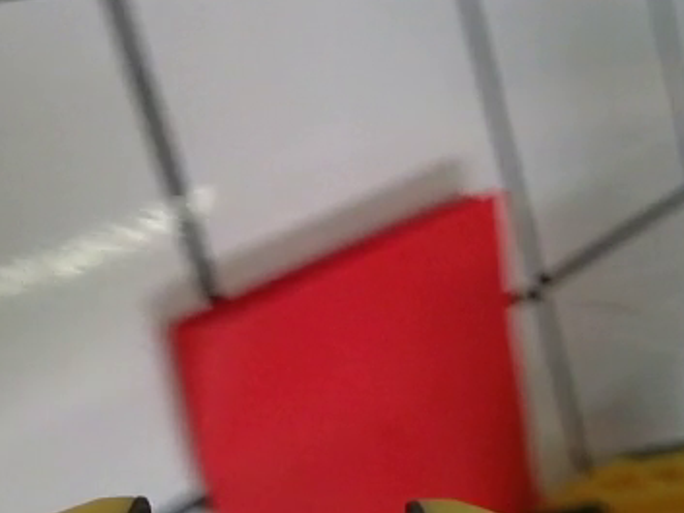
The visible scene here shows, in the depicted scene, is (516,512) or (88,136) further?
(516,512)

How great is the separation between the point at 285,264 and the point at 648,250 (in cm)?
14.6

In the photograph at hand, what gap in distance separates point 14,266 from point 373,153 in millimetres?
86

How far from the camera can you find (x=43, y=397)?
0.415ft

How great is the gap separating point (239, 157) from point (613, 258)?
13.8 cm

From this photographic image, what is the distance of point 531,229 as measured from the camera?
0.217m

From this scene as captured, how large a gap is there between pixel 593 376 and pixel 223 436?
0.129 metres

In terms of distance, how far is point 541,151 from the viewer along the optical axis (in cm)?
22.1

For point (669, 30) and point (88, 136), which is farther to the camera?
point (669, 30)

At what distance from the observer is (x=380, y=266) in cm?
17.8

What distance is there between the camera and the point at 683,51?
27.7 cm

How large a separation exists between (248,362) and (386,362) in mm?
38

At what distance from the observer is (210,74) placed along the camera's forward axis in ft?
0.493

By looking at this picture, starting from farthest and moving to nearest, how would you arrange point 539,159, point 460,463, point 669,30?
point 669,30
point 539,159
point 460,463

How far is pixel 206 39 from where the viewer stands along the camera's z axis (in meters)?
0.150

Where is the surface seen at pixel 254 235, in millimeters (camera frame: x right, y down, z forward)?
(-18, -4, 156)

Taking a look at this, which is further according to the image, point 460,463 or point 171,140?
point 460,463

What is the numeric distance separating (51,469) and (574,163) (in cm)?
16.9

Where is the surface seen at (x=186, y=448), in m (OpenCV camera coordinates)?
(-0.030, 0.037, 0.145)

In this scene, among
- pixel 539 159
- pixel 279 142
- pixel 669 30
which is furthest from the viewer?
pixel 669 30

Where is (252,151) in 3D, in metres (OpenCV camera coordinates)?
(-0.018, -0.021, 0.156)

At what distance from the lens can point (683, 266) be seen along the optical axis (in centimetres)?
27.2

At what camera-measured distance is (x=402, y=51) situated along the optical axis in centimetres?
18.6
